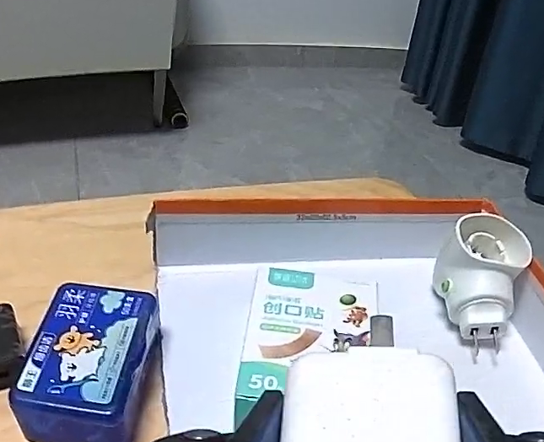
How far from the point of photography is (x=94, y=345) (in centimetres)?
29.6

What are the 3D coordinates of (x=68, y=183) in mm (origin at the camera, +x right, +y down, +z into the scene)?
(-404, -77, 1202)

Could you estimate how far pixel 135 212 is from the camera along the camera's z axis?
450 millimetres

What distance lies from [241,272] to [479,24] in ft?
4.279

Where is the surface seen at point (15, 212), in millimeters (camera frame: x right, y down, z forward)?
(-190, -8, 439)

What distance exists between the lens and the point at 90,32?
1146 millimetres

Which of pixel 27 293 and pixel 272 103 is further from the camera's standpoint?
pixel 272 103

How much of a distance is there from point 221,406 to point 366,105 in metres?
1.455

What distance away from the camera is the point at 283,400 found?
0.459 ft

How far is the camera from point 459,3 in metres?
1.508

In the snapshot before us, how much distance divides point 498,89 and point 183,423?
1332 mm

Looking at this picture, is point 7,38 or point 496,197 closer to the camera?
point 7,38

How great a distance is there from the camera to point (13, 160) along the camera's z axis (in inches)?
49.28

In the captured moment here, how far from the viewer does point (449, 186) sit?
134.8 cm

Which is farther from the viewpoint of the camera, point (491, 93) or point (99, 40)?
point (491, 93)

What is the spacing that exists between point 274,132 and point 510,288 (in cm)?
115.5

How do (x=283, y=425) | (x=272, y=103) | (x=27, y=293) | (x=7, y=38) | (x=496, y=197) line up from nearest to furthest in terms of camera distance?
(x=283, y=425) < (x=27, y=293) < (x=7, y=38) < (x=496, y=197) < (x=272, y=103)

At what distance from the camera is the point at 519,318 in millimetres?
373

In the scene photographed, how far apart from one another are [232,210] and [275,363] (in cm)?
12.3

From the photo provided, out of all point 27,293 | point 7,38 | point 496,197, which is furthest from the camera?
point 496,197

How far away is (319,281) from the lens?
13.80 inches

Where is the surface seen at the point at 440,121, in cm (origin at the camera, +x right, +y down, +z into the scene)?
(44.3, -26.8, 162.4)

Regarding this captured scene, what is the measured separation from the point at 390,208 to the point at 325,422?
0.948 feet
